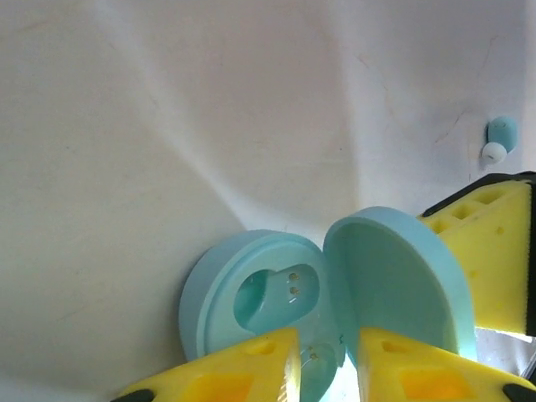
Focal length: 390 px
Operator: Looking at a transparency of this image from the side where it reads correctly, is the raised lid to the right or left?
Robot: Right.
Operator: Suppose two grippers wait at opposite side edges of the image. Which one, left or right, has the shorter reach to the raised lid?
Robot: Right.
